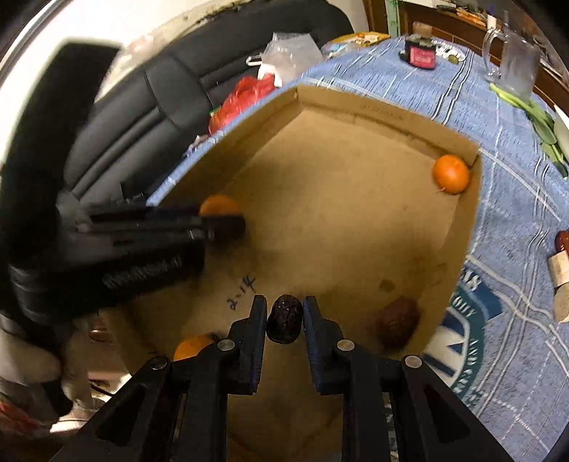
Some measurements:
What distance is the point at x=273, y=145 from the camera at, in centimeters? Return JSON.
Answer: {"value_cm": 22.1}
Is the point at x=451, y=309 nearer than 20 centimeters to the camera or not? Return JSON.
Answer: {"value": true}
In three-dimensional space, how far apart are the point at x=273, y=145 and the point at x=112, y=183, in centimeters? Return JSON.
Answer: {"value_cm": 96.5}
